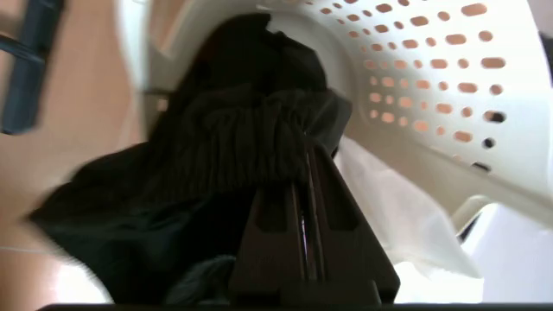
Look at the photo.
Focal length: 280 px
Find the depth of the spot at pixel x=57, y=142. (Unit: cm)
45.0 cm.
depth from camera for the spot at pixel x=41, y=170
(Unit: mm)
453 mm.
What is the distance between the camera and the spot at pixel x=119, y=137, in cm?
47.7 cm.
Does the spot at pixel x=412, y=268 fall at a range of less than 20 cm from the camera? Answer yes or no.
No.
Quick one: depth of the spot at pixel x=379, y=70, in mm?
488 mm.
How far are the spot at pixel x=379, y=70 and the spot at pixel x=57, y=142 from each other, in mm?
547 mm.
